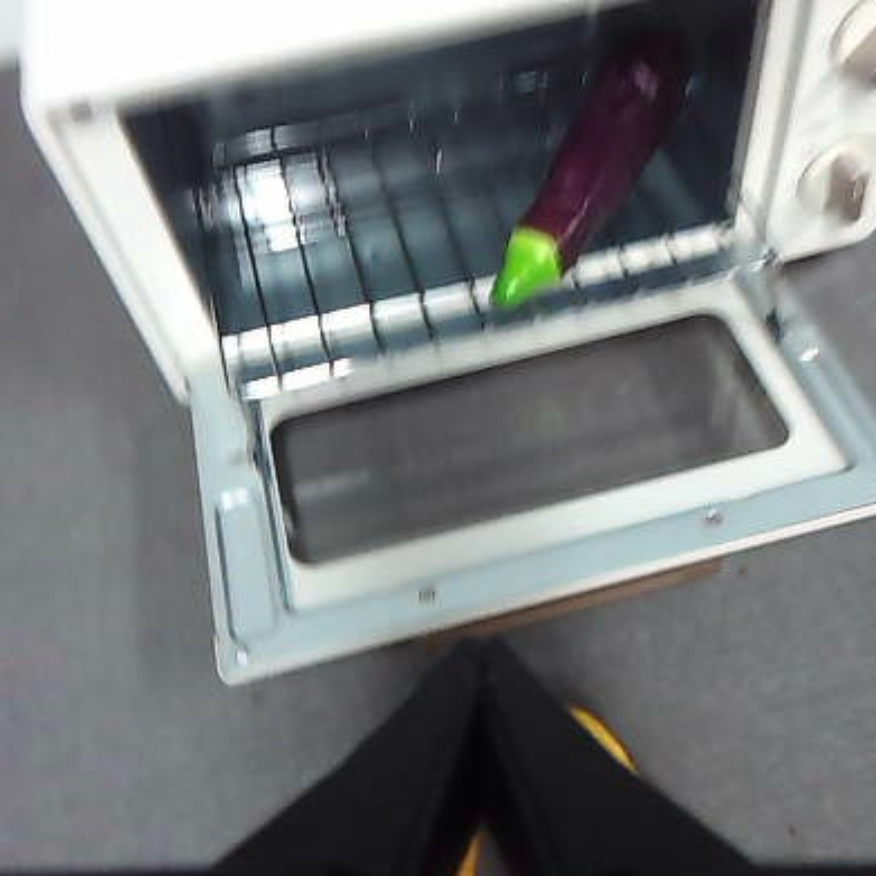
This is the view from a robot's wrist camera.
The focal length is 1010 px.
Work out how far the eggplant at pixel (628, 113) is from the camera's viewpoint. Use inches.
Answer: around 18.6 inches
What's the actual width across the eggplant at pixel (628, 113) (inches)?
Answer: around 1.5 inches
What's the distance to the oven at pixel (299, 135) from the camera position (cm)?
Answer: around 56.7 centimetres
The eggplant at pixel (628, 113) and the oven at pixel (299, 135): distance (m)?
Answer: around 0.195 metres
